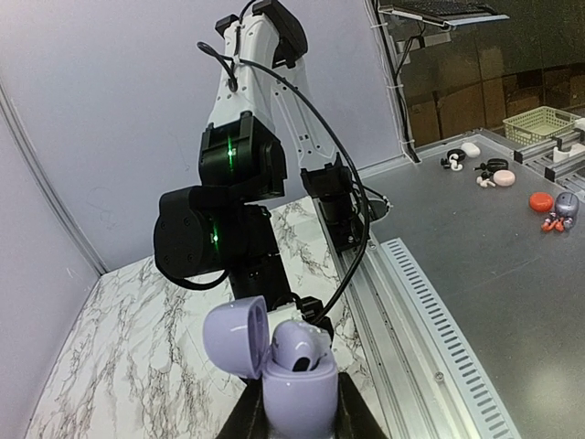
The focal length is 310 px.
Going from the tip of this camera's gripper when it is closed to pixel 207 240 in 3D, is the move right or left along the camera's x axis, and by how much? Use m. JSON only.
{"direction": "left", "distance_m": 0.067}

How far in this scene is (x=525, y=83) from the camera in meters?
2.286

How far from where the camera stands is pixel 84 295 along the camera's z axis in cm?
76.3

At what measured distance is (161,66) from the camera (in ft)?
2.065

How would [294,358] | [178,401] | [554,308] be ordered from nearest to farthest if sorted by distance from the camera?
[294,358] < [554,308] < [178,401]

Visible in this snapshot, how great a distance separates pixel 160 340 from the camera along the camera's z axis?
51.2cm

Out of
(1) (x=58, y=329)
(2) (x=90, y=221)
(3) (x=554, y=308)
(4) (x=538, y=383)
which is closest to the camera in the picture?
(4) (x=538, y=383)

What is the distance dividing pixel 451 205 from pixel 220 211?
484 mm

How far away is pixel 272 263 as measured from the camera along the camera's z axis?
0.946ft

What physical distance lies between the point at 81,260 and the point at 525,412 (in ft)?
3.619

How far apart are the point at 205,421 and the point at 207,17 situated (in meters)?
0.787

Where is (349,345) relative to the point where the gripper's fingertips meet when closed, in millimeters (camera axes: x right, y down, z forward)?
(68, 107, 296)

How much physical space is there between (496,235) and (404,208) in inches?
8.02

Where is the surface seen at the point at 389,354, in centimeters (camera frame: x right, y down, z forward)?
(11.6, 16.3, 35.7)

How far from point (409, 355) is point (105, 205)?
2.841 ft

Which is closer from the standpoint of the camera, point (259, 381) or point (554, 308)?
point (259, 381)

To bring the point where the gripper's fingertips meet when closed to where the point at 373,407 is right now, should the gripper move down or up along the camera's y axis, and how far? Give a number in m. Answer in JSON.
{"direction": "down", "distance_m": 0.154}

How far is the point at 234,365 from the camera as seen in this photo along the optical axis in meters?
0.080

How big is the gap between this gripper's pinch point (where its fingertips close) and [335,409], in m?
0.021

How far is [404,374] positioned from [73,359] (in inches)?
27.04

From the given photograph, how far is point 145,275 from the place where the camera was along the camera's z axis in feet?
2.415

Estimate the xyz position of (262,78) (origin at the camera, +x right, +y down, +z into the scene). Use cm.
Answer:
(-4.1, -16.8, 32.4)

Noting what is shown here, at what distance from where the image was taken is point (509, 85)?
2293mm

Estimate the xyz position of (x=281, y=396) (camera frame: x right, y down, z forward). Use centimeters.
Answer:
(-0.4, 4.4, 7.1)

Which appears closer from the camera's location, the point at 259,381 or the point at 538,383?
the point at 259,381

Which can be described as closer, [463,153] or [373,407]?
[373,407]

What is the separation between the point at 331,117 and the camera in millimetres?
739
